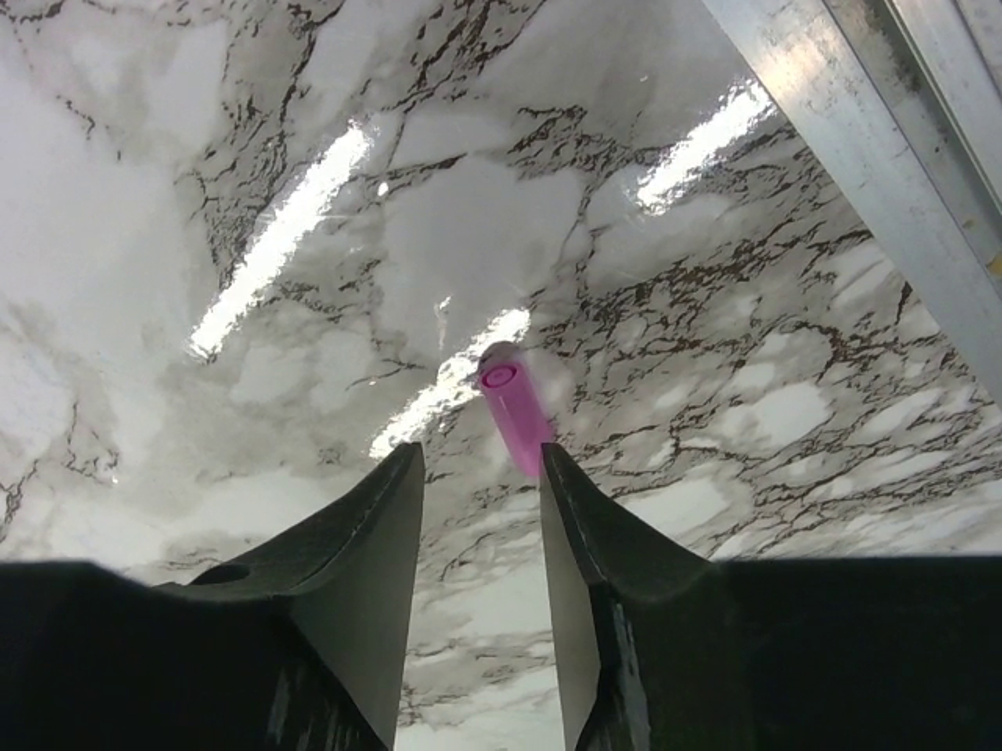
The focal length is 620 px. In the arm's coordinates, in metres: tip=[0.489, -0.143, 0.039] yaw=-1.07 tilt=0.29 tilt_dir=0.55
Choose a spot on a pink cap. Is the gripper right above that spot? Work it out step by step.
Pink cap: pixel (506, 384)
Going straight down, the gripper lands at: (483, 409)
Offset right in the image ~ 0.006 m
Offset up in the image ~ 0.011 m
Image right, in the arm's axes = (cos(yaw), sin(yaw)) = (cos(-1.07), sin(-1.07)) = (0.480, -0.877)
Image up, in the arm's axes = (-sin(yaw), cos(yaw)) = (0.877, 0.480)
Move = offset right * image right + offset up * image up = 0.006 * (0.480, -0.877) + 0.011 * (0.877, 0.480) = (0.013, 0.000) m
Goal = tip + move = (0.489, -0.143) + (0.013, 0.000) = (0.502, -0.143) m
Distance to move = sqrt(0.013**2 + 0.000**2) = 0.013 m
Lined up (within 0.02 m)? 0.013 < 0.02, so yes
